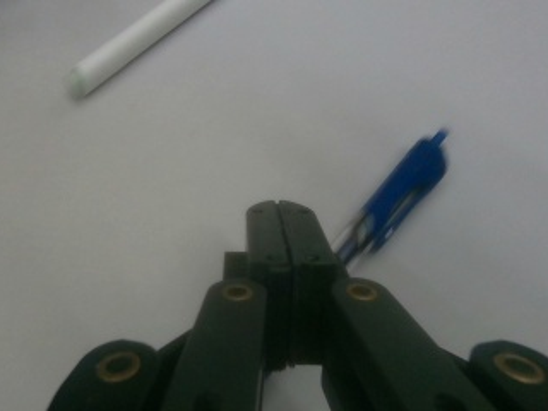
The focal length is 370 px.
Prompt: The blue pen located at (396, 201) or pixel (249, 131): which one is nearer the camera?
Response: the blue pen located at (396, 201)

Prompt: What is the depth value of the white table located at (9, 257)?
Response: 0.135 m

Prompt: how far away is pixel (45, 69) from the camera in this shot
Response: 0.175 m

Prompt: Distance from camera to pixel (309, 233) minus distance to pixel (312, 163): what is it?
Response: -0.068 m

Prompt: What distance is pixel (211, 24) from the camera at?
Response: 0.188 m

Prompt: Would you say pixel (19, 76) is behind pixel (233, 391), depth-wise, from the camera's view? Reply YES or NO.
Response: YES

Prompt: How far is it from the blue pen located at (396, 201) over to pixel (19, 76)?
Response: 0.184 m

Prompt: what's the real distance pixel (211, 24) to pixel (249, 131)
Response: 0.069 m

